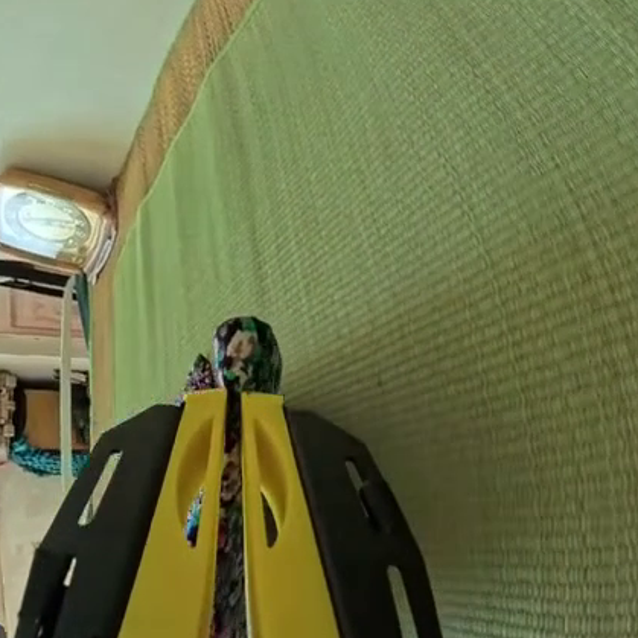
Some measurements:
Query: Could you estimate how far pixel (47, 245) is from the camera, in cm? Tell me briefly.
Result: 109.7 centimeters.
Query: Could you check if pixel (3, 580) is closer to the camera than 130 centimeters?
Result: No.
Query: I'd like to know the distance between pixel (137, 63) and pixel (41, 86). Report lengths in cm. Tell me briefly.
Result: Close to 20.6 centimeters.
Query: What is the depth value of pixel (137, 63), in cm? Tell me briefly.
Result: Approximately 74.7 centimeters.
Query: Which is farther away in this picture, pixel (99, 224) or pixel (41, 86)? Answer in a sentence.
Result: Pixel (99, 224) is more distant.
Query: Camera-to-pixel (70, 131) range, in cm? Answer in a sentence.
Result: That's 84.7 centimeters.
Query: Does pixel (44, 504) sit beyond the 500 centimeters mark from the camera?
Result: No.
